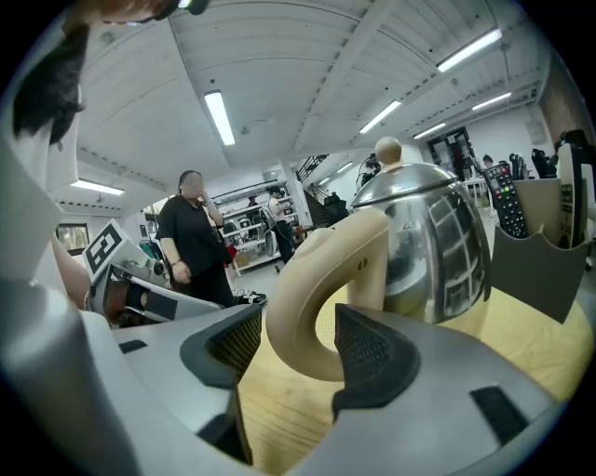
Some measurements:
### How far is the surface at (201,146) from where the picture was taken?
Estimated at 2175 millimeters.

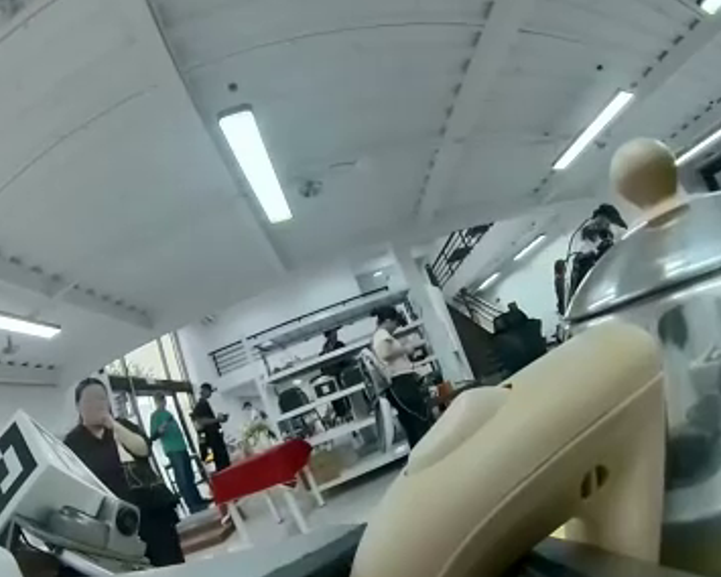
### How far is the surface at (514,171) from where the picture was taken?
Estimated at 3785 millimeters.

